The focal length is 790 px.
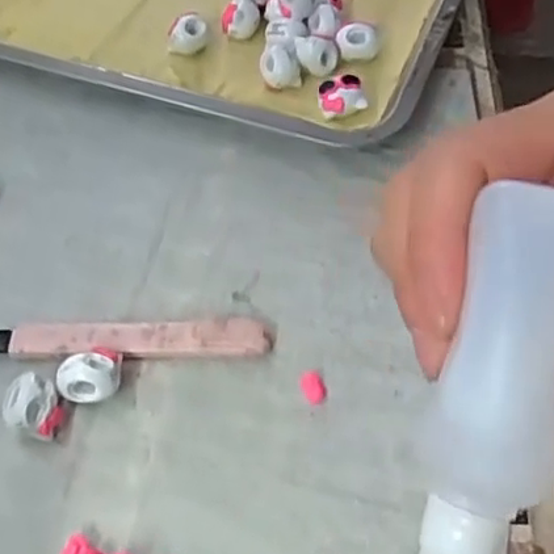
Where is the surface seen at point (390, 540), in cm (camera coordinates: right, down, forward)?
(4.2, 9.7, 30.5)

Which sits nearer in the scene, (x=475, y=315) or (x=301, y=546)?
(x=475, y=315)

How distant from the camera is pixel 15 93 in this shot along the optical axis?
47.0 cm

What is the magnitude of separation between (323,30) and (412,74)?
7.4cm

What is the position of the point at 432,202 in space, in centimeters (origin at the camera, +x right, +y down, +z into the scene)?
(3.2, -1.5, 16.4)

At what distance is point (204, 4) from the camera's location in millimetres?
511

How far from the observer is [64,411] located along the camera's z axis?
0.337 metres

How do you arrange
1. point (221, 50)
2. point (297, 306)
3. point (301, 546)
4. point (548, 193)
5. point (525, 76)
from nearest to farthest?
point (548, 193)
point (301, 546)
point (297, 306)
point (221, 50)
point (525, 76)

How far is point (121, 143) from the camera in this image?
43.8 cm

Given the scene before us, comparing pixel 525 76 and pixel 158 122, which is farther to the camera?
pixel 525 76

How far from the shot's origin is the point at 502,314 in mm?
152

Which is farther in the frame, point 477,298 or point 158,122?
point 158,122

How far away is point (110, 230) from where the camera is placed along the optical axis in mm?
403

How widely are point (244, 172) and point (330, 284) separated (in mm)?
90

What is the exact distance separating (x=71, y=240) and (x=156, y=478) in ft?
0.457

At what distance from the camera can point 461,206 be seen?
163 millimetres

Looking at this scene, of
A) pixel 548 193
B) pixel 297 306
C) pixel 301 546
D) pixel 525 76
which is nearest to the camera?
pixel 548 193

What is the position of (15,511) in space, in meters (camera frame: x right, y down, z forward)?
(-0.102, 0.091, 0.316)

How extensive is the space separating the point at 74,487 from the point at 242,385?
0.261 feet

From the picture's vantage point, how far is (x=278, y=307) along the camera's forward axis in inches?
14.50

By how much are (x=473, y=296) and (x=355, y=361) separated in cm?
19.9

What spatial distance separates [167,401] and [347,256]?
11.0 cm

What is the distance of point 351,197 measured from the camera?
40.8 cm
